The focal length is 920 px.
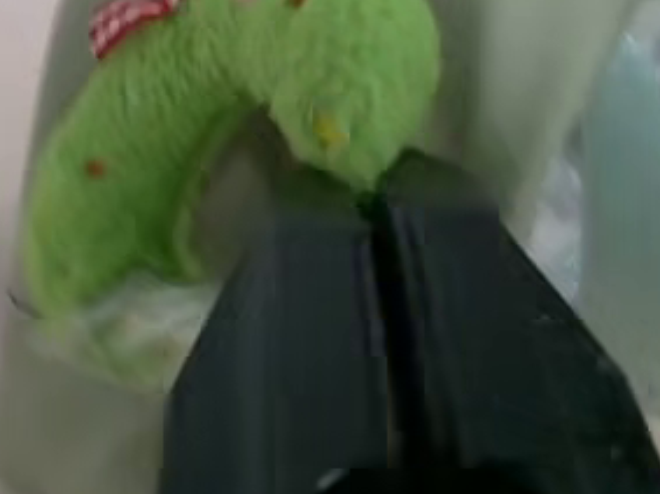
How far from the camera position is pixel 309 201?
3.38 inches

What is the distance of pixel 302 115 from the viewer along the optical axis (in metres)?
0.10

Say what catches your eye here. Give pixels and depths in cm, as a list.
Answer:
- green plush keychain (227, 99): 11.7 cm

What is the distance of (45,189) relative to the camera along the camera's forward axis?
5.16 inches

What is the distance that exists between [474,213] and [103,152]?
0.06 metres

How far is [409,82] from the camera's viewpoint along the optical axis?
0.328ft

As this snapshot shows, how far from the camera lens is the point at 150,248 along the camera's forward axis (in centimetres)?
12.9

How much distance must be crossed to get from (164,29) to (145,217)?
26 mm

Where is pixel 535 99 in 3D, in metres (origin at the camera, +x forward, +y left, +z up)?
(0.119, -0.026, 0.019)

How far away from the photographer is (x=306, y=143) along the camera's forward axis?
97 mm

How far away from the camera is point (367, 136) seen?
3.74 inches

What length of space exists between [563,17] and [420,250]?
0.07 m

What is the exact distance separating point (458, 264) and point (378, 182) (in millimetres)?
22

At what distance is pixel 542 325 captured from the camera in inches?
2.72

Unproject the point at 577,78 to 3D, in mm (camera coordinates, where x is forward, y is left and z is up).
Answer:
(122, -33, 23)
